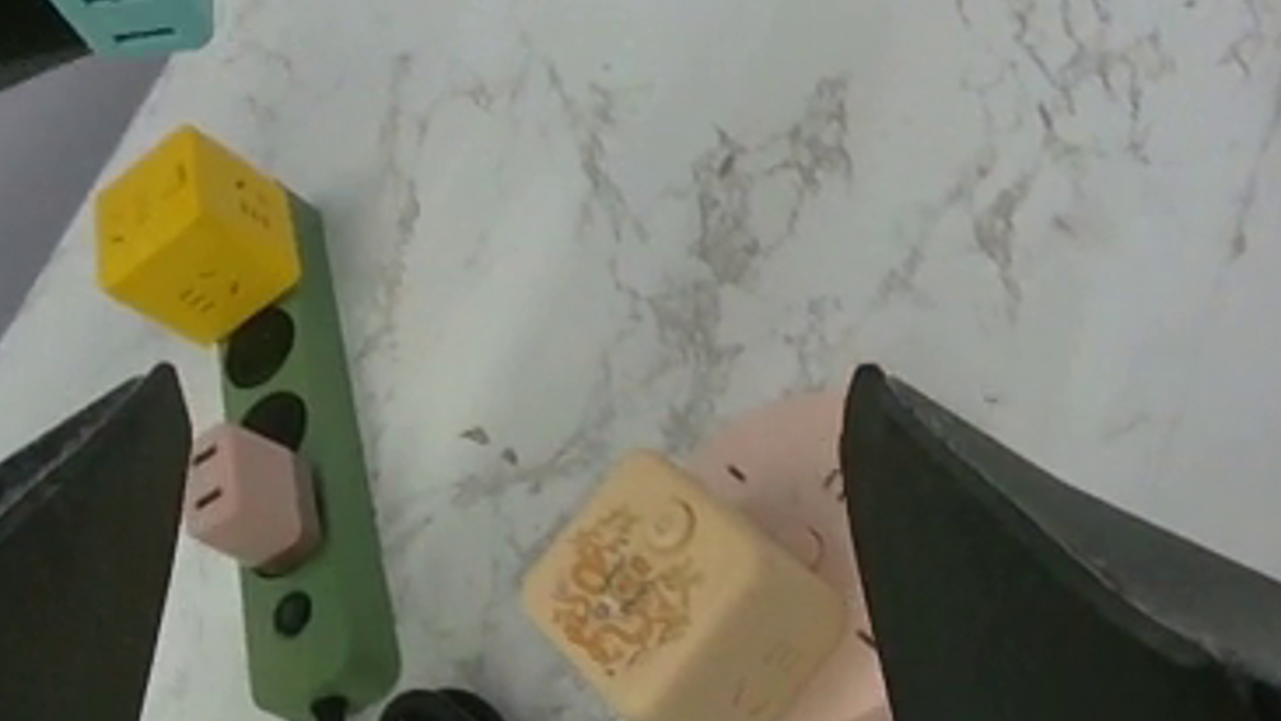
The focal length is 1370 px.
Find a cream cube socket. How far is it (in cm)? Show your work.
Position in the image: (687, 617)
Edges: (572, 524), (788, 702)
Size in the image = √((788 − 572)² + (702 − 524)²) = 280 px
Physical size ≈ 7.4 cm
Distance = focal length × physical size / size in the image = 1370 × 7.4 / 280 = 36.2 cm
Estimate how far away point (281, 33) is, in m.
0.74
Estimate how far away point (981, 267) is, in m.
0.44
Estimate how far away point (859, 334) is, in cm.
45.4
